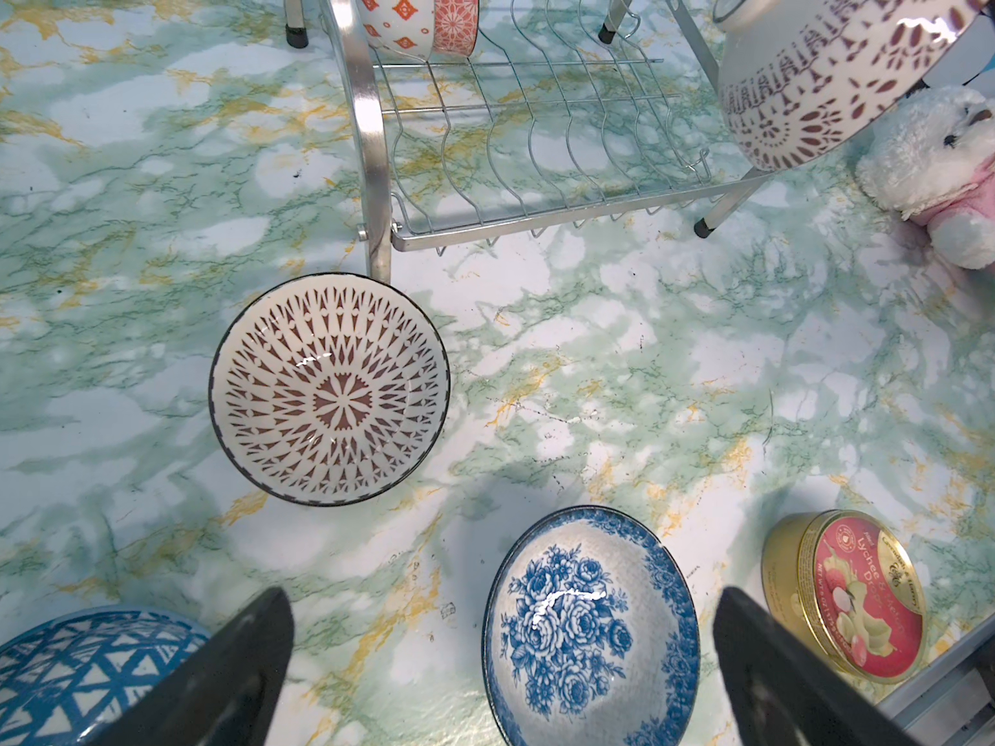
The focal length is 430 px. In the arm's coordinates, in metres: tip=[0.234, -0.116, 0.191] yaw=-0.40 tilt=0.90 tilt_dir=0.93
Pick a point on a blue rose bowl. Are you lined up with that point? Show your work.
Blue rose bowl: at (588, 620)
Spot straight below the gripper: (406, 576)
Offset right in the picture ≈ 0.110 m
Offset up in the picture ≈ -0.024 m
Picture right, in the arm's axes = (cos(yaw), sin(yaw)) = (cos(-0.40), sin(-0.40)) = (0.921, -0.389)
Picture up, in the arm's axes = (-sin(yaw), cos(yaw)) = (0.389, 0.921)
Move = offset right × picture right + offset up × picture up = 0.110 × (0.921, -0.389) + (-0.024) × (0.389, 0.921) = (0.092, -0.065) m
New position = tip + move = (0.234, -0.116) + (0.092, -0.065) = (0.326, -0.181) m
Length of the move = √(0.092² + (-0.065)²) = 0.113 m
Lined up (within 0.02 m)? 0.113 ≥ 0.02, so no
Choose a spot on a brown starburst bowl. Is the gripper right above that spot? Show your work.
Brown starburst bowl: at (330, 364)
Spot straight below the gripper: (406, 576)
Offset right in the picture ≈ -0.056 m
Offset up in the picture ≈ 0.112 m
Picture right, in the arm's axes = (cos(yaw), sin(yaw)) = (cos(-0.40), sin(-0.40)) = (0.921, -0.389)
Picture up, in the arm's axes = (-sin(yaw), cos(yaw)) = (0.389, 0.921)
Move = offset right × picture right + offset up × picture up = -0.056 × (0.921, -0.389) + 0.112 × (0.389, 0.921) = (-0.008, 0.125) m
New position = tip + move = (0.234, -0.116) + (-0.008, 0.125) = (0.226, 0.009) m
Length of the move = √((-0.008)² + 0.125²) = 0.125 m
Lined up (within 0.02 m)? 0.125 ≥ 0.02, so no
